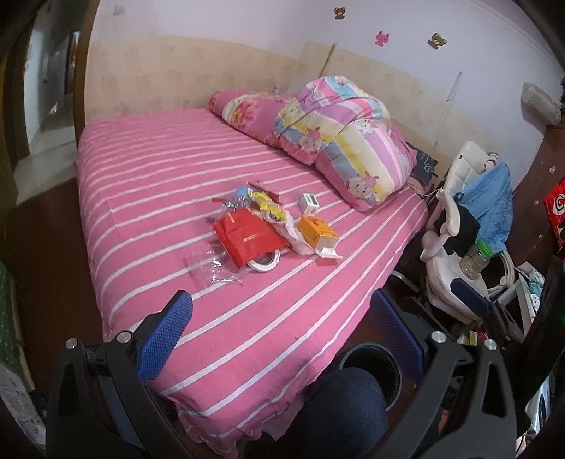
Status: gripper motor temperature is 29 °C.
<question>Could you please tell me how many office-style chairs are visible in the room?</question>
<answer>There is one chair.</answer>
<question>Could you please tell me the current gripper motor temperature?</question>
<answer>29 °C</answer>
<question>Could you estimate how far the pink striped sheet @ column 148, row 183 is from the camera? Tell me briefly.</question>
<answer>Close to 0.570 m.</answer>
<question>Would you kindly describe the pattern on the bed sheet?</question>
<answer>White stripes on pink</answer>
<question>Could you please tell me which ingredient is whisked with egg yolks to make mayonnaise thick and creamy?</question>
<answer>Oil</answer>
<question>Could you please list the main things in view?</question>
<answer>Bed, quilt, chair, blue cloth, jar, small boxes, packets, black bin</answer>
